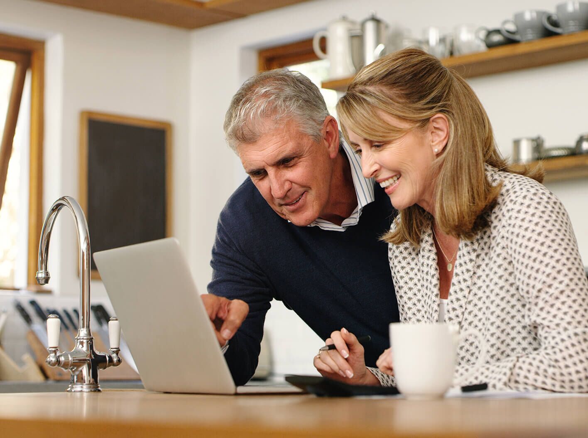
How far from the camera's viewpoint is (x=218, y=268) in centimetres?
212

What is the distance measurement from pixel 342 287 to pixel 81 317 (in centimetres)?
65

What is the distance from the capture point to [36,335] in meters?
3.63

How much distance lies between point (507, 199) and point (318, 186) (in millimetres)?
549

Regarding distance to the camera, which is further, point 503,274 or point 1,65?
point 1,65

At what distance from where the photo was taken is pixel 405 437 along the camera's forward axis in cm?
67

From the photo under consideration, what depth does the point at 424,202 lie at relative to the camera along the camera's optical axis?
1.67 m

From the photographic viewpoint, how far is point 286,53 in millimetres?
4477

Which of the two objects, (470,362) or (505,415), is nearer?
(505,415)

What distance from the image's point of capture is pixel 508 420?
2.53 ft

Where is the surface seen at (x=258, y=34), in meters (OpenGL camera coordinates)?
(-0.18, 0.96, -4.42)

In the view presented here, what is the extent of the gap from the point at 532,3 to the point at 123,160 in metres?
2.14

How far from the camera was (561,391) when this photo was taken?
1258 millimetres

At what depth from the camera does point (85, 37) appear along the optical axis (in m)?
4.25

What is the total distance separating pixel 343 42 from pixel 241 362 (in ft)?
7.53

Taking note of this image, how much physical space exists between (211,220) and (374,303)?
260 cm

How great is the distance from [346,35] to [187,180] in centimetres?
132

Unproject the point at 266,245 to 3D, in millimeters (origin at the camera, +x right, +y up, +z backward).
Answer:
(-68, -65, -2082)

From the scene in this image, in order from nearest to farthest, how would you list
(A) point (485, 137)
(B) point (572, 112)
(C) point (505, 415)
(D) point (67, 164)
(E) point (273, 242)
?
(C) point (505, 415) < (A) point (485, 137) < (E) point (273, 242) < (B) point (572, 112) < (D) point (67, 164)

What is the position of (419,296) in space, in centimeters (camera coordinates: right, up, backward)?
(26, -16, -174)

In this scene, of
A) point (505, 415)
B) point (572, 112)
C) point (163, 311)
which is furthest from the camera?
point (572, 112)

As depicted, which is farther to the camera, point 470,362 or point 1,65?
point 1,65

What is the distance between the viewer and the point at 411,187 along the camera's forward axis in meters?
1.61
